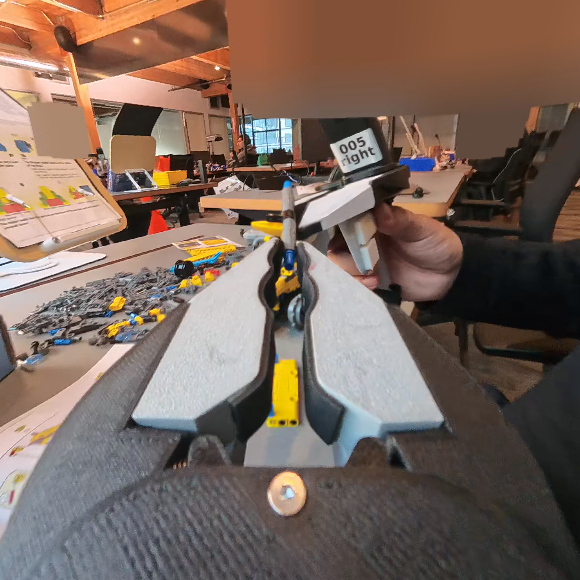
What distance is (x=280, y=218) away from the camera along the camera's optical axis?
0.619 feet

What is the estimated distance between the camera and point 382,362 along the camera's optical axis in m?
0.078

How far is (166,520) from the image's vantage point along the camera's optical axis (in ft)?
0.160

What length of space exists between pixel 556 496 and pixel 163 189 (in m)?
2.302

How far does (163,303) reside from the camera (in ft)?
1.459

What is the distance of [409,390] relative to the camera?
7.1 centimetres

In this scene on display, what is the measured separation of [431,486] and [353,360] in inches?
1.20

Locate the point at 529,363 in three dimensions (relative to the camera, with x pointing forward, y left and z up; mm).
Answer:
(1375, -1031, -310)

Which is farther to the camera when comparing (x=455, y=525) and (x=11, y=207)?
(x=11, y=207)

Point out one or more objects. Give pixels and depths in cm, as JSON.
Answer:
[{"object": "table", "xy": [85, 357], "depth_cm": 32.8}]

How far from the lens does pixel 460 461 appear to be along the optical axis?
2.34 inches

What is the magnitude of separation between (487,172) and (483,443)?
3.210m

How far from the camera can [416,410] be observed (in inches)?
2.66

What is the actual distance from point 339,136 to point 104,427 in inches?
10.85

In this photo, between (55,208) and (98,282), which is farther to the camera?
(55,208)

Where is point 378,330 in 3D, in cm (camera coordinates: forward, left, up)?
(8.7, -2.4, -1.1)

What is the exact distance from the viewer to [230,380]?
2.89 inches

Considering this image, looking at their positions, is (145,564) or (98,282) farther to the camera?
(98,282)
